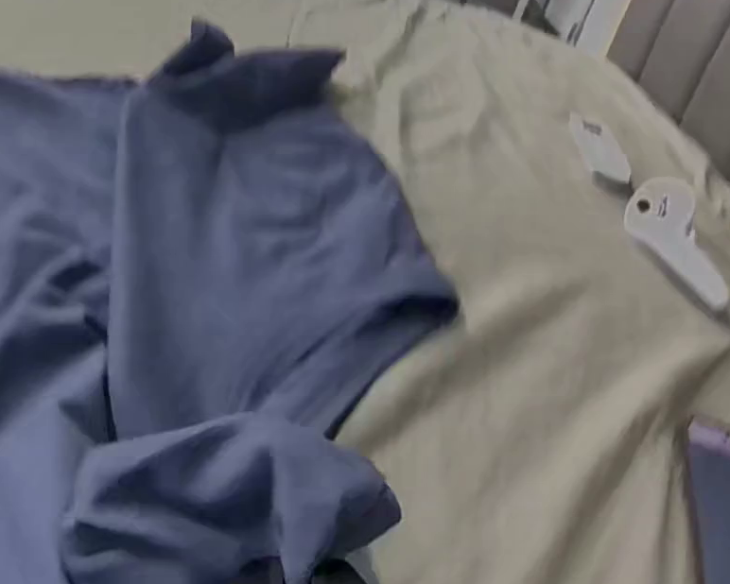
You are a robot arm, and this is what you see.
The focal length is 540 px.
**Question:** Less than 800 millimetres between the lens and the surface at (646, 172)?
A: No
B: Yes
**Answer:** B: Yes

**Question:** Given 1000 millimetres, is the surface at (330, 78) nearer the camera than that?
A: Yes
B: No
**Answer:** A: Yes

**Question:** If I'm looking through this camera, how far away is the surface at (537, 121)?
A: 1536 millimetres
B: 927 millimetres
C: 559 millimetres
D: 338 millimetres
**Answer:** C: 559 millimetres

**Question:** Distance of the surface at (511, 413) from the lens?
A: 258 millimetres
B: 531 millimetres
**Answer:** A: 258 millimetres

**Question:** Compute the depth of the surface at (204, 163) in camera coordinates.
A: 326 millimetres
B: 217 millimetres
C: 491 millimetres
**Answer:** A: 326 millimetres

**Question:** Judging from the image, how far is the surface at (703, 262) from the surface at (646, 172)?
A: 132 millimetres
B: 88 millimetres
C: 197 millimetres
**Answer:** C: 197 millimetres

**Question:** Which one is more distant from the lens: the surface at (176, 404) or the surface at (703, 262)?
A: the surface at (176, 404)
B: the surface at (703, 262)
**Answer:** B: the surface at (703, 262)

